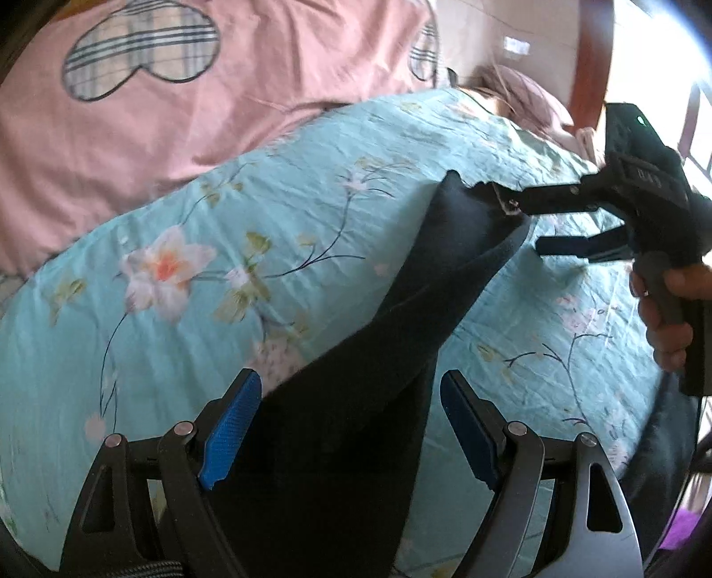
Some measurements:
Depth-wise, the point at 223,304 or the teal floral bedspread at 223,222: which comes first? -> the point at 223,304
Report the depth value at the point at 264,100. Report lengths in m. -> 0.303 m
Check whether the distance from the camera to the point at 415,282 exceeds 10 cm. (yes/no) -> yes
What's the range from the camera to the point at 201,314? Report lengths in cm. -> 20.8 cm
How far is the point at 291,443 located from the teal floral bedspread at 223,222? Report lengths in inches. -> 8.8 in
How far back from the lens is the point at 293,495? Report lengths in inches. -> 4.9 in
